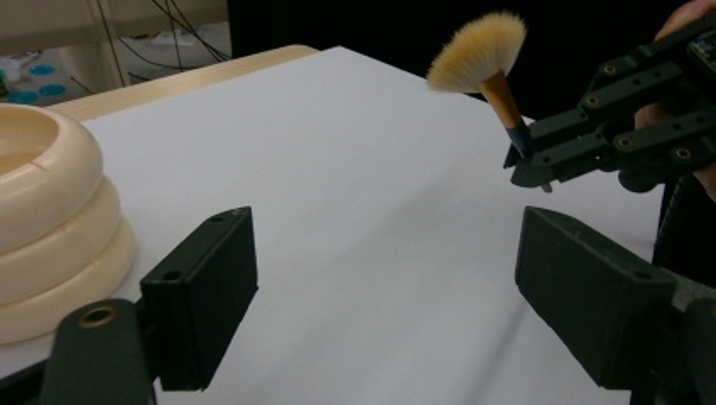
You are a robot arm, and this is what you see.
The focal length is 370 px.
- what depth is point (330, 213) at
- about 30.7 cm
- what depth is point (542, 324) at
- about 24.9 cm
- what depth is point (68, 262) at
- about 18.3 cm
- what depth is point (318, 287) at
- about 25.0 cm
